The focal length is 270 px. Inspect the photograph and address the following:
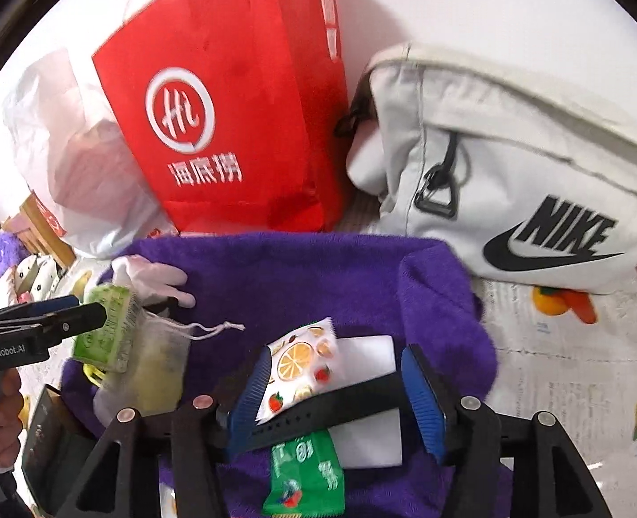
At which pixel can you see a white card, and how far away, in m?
[371,354], 0.153 m

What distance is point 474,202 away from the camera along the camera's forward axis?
0.168m

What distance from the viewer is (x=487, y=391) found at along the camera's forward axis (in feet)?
0.424

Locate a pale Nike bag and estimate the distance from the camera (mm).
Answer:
(531, 176), 138 mm

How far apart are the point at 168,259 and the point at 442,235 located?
10.73 inches

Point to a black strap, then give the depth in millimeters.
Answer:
(331, 408), 128 millimeters

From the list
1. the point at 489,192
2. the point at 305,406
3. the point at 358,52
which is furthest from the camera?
the point at 358,52

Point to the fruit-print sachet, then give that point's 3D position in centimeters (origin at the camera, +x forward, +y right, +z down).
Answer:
(300, 368), at (15.5, -1.1, 6.5)

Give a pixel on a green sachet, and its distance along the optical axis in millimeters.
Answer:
[307,479], 108 millimeters

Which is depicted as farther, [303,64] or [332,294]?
[332,294]

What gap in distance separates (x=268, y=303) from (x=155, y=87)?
22.5 cm

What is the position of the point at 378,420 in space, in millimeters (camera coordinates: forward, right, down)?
(125, 31, 86)

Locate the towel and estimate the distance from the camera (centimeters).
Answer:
(309,279), 23.6 centimeters

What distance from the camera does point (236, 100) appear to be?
0.178 metres

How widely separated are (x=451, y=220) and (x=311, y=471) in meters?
0.188

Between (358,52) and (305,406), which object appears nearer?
(305,406)

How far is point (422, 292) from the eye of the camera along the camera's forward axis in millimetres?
170

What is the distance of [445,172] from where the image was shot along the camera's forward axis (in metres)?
0.174

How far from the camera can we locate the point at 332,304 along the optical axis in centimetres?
21.7

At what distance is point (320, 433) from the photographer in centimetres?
12.1

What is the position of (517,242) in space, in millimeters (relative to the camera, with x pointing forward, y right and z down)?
(165, 146, -15)

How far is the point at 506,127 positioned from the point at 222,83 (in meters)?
0.203

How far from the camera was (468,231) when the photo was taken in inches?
7.14
